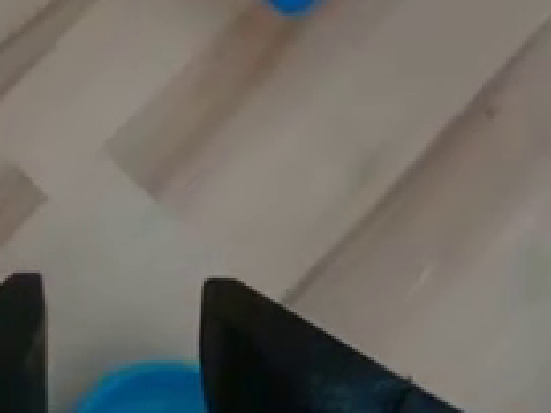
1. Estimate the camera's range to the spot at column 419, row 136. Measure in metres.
0.374 metres
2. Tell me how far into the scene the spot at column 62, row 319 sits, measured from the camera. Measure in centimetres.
32.6 centimetres
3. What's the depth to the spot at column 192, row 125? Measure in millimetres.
346 millimetres
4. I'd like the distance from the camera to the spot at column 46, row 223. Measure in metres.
0.326 metres
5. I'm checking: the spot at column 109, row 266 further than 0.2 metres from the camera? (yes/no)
Yes
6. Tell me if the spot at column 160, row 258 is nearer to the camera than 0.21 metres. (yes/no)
No
